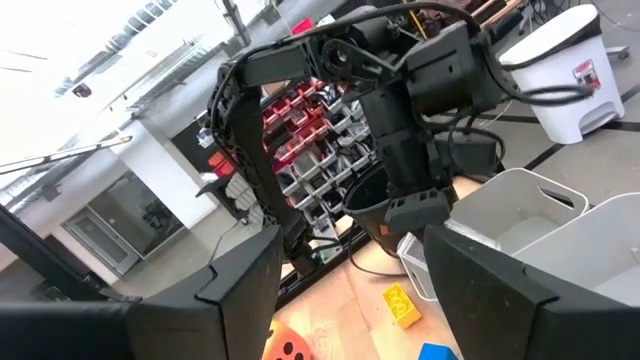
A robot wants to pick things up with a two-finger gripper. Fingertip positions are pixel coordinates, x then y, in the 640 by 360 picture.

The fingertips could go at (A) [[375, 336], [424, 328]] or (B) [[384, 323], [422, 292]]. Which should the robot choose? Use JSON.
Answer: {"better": "B", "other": "slips"}

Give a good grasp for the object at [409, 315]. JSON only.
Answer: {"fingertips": [[388, 319], [418, 297]]}

